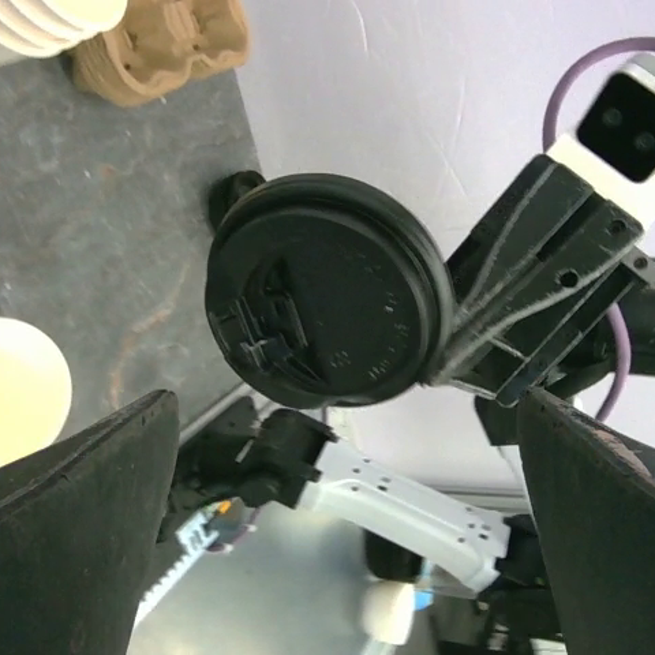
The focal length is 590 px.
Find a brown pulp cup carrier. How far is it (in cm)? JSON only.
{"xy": [179, 40], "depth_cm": 54.6}
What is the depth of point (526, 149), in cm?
68.5
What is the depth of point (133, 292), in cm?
57.3
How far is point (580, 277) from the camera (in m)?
0.248
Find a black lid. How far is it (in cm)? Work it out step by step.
Position in the image: (328, 287)
Edge pixels: (206, 291), (449, 291)
Size in pixels = 449 − 206 = 243 px
True size ≈ 8.3 cm
Depth = focal length × true size / size in pixels = 590 × 8.3 / 243 = 20.2 cm
